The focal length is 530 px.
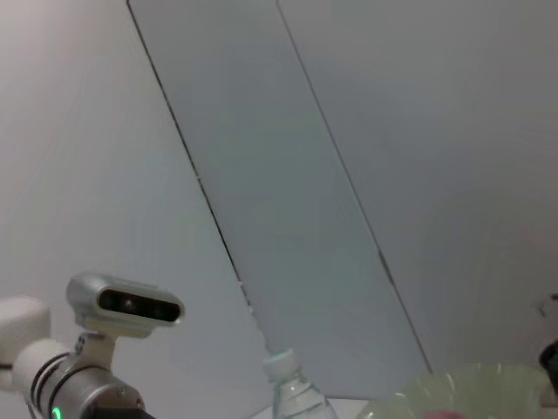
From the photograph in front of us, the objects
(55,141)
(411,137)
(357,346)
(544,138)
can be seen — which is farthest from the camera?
(55,141)

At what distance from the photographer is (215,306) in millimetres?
1001

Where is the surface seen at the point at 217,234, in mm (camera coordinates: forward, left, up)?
(1038, 133, -47)

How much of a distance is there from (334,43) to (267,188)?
287mm

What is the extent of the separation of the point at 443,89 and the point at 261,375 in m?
0.67

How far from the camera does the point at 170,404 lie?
918 mm

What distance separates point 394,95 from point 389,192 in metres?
0.12

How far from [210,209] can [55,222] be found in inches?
11.07

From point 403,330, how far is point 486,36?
389 mm

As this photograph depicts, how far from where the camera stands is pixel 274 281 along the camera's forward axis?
0.94 m

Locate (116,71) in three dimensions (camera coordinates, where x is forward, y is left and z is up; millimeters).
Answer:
(1015, 322, 266)

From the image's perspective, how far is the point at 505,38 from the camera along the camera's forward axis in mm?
490

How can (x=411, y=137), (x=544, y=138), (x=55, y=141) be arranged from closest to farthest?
(x=544, y=138) → (x=411, y=137) → (x=55, y=141)

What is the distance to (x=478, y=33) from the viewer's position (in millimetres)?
508

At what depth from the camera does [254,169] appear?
882mm

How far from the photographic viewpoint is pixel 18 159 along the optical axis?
89.0cm

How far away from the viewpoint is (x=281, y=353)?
0.49m

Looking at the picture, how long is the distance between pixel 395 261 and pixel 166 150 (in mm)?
537

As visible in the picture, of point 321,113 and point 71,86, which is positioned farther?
point 71,86

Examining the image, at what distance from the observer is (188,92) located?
978 mm

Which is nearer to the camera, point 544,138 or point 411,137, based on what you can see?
point 544,138

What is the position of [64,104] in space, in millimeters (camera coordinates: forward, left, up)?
(952, 393, 190)

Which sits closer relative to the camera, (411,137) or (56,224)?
(411,137)
